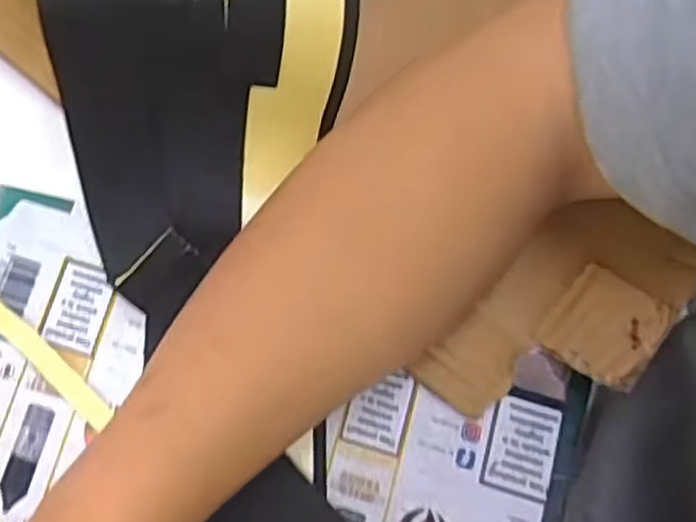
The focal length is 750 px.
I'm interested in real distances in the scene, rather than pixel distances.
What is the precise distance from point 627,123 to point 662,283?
0.313 ft

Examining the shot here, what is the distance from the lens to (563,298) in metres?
0.33

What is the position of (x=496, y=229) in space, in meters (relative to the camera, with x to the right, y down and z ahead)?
(0.050, -0.012, 0.274)

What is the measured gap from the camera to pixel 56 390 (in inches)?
11.96

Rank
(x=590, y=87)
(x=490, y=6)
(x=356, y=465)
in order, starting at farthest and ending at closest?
(x=490, y=6)
(x=356, y=465)
(x=590, y=87)

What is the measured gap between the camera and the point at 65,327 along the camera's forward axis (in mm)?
309

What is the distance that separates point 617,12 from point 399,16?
12.7cm

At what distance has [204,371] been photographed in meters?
0.26

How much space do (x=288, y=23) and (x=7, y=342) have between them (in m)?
0.18

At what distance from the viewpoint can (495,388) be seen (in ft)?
1.07

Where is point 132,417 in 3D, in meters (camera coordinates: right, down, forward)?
(-0.077, 0.056, 0.263)

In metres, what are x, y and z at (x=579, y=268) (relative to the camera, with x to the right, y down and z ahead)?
(0.095, 0.002, 0.338)

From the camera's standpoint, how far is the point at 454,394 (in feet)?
1.07

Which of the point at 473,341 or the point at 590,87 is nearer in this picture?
the point at 590,87

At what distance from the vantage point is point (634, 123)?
0.26 meters

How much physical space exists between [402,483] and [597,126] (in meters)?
0.16

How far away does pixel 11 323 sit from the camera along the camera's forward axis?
30.4 centimetres

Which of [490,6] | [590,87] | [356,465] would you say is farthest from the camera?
[490,6]

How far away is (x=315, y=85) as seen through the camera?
288 millimetres

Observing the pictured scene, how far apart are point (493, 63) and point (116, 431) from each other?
187mm

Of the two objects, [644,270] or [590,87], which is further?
[644,270]

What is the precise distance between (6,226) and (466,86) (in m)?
0.20
